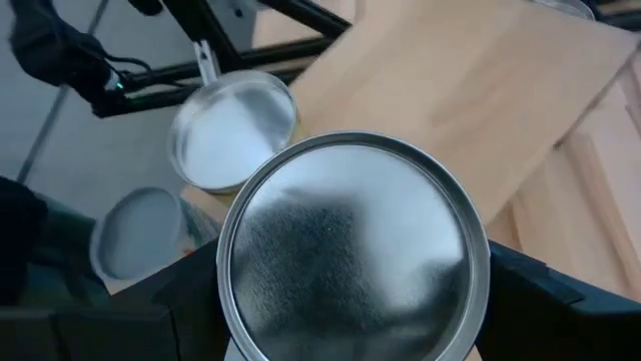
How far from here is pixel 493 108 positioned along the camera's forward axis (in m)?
0.23

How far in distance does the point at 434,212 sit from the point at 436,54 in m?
0.23

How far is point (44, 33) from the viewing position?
43.6 centimetres

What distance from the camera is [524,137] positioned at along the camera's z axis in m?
0.22

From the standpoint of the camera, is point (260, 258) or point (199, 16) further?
point (199, 16)

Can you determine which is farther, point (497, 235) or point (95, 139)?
point (95, 139)

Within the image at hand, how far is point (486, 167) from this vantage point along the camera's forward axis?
219 millimetres

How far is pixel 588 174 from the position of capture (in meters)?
0.34

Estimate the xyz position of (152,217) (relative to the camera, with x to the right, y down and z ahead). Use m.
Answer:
(-0.107, 0.022, 0.207)

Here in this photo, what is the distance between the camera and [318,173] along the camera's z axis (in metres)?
0.09

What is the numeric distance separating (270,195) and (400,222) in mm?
34

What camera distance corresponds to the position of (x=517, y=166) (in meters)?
0.21

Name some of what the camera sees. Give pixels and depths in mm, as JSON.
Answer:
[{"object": "silvery-topped can", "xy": [353, 250], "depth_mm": 80}]

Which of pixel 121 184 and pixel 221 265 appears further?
pixel 121 184

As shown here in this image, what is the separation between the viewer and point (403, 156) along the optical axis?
84mm

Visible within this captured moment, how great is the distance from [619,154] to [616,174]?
0.02 m

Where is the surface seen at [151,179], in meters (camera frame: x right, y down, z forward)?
(-0.788, -0.015, 1.524)

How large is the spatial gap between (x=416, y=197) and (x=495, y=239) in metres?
0.30
